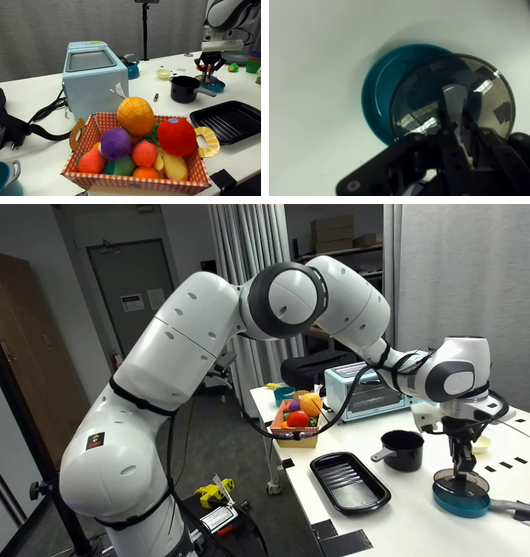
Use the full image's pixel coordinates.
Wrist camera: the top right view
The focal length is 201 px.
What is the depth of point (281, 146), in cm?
25.2
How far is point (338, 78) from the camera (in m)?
0.216
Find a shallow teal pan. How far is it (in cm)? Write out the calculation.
Location: (377, 89)
Edge pixels: (368, 125), (422, 44)
Size in the image = √((422 - 368)² + (125 - 44)²) = 97 px
Real size ≈ 10.1 cm
Depth = focal length × real size / size in the image = 201 × 10.1 / 97 = 20.9 cm
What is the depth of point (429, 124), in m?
0.181
